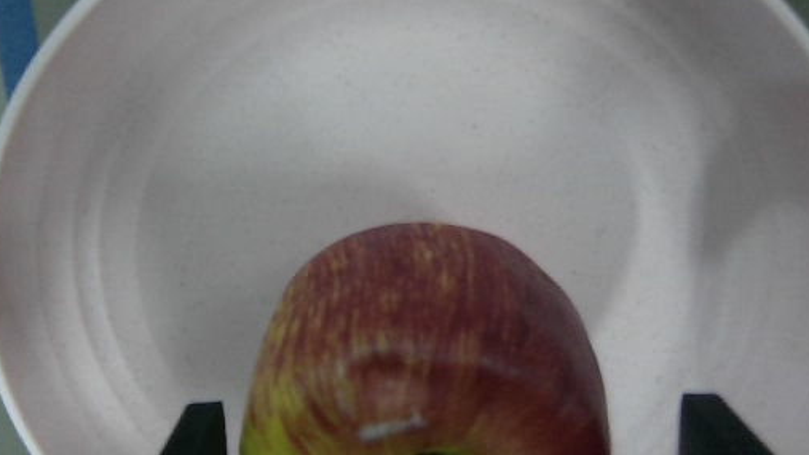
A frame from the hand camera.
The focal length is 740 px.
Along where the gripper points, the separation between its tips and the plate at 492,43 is 14mm.
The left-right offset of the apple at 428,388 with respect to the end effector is 6mm to the left.
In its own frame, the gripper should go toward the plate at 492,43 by 11mm to the right and 81mm up.
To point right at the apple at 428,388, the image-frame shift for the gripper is up.
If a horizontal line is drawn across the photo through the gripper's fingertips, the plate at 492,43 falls above it.
